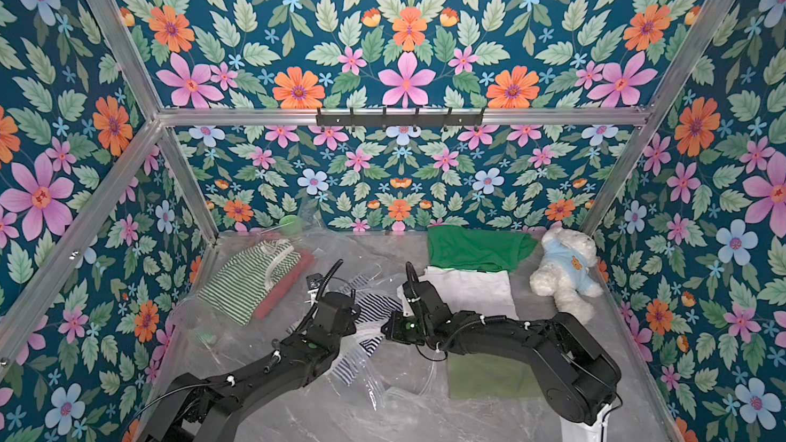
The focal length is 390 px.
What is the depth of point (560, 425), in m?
0.584
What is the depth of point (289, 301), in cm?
107.0
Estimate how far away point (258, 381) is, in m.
0.529
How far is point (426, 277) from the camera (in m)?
1.101
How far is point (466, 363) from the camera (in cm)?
93.9
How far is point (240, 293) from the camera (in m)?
1.029
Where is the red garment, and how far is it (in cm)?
(289, 277), 106.2 cm
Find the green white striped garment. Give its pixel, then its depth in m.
(236, 289), 1.039 m
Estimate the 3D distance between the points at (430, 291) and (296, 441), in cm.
43.6
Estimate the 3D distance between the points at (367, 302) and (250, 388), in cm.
56.1
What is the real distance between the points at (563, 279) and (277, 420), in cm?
78.8
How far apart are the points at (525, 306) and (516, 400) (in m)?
0.268
